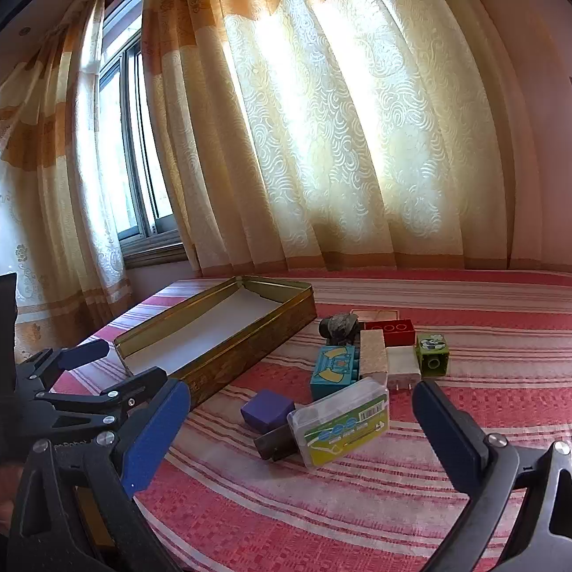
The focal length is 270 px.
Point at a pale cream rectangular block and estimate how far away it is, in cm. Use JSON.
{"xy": [374, 357], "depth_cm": 24.7}
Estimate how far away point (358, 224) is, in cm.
53.4
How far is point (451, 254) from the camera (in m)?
0.491
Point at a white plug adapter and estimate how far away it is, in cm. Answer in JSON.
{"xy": [403, 370], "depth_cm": 25.0}
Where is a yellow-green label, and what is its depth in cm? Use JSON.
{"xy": [341, 423], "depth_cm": 18.3}
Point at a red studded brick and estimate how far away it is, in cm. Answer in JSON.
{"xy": [390, 330], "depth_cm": 31.7}
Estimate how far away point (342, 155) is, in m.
0.467
